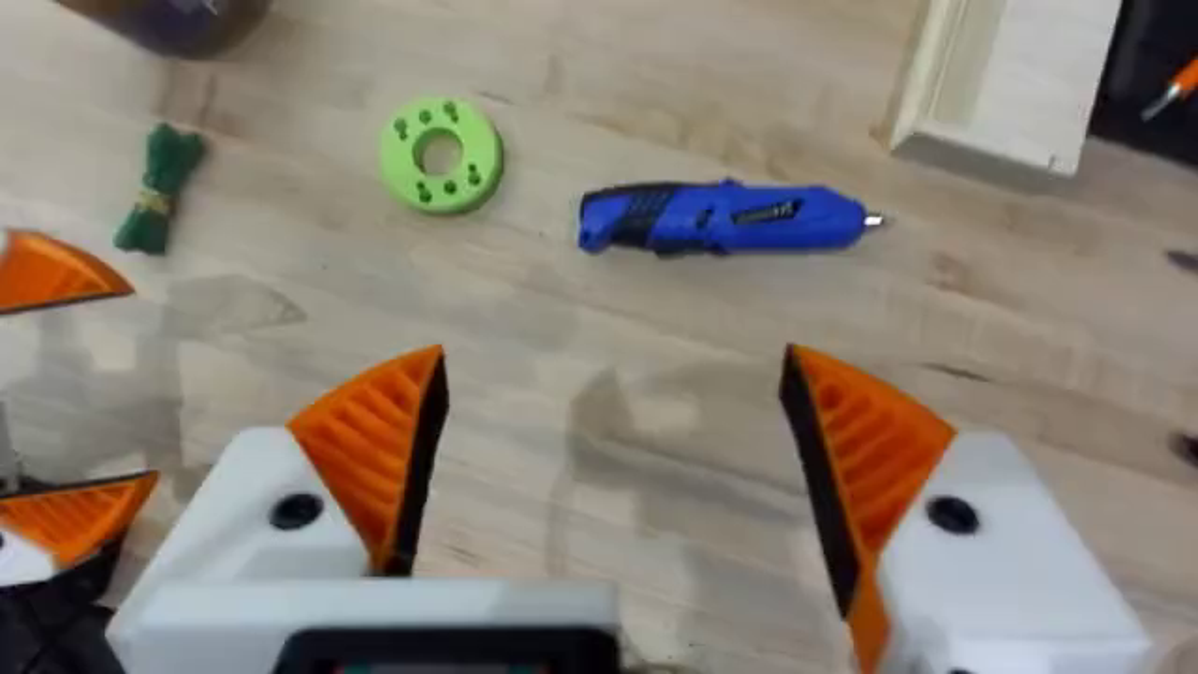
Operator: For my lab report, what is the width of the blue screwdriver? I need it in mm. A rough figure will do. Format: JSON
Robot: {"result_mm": 51}
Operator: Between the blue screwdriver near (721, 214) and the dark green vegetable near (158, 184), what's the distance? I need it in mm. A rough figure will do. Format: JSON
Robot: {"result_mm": 414}
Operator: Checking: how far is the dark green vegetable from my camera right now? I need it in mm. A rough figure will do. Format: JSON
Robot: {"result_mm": 506}
